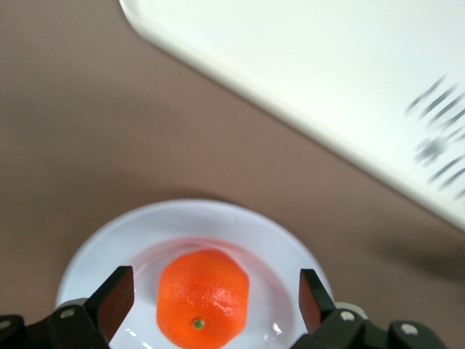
closer to fingertips, the white plate near (240, 225) vs the orange near (203, 298) - The orange
